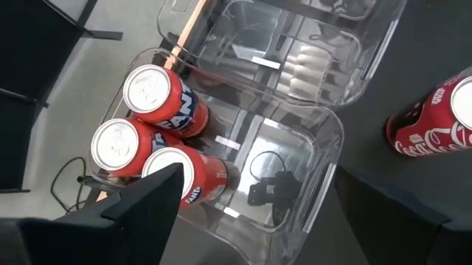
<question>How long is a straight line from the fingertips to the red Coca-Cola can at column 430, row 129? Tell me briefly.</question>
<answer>The red Coca-Cola can at column 430, row 129 is 21.5cm away.</answer>
